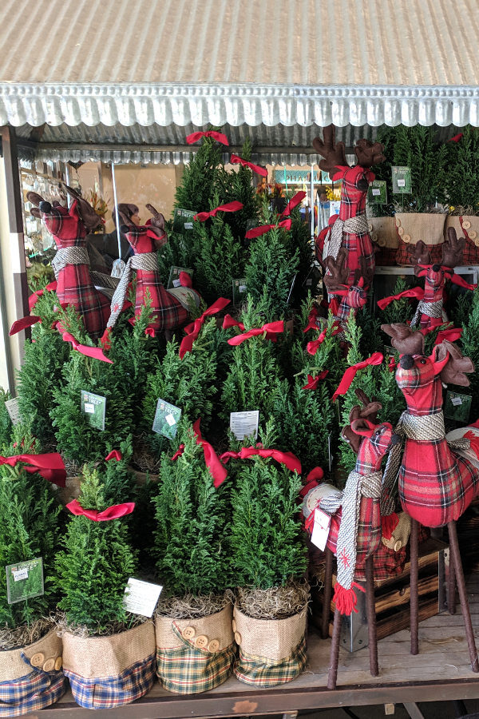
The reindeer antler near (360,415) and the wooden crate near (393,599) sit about 0.44 m from each other.
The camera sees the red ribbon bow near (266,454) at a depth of 1.76 m.
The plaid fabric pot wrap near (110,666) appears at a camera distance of 1.69 m.
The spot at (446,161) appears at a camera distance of 2.43 m.
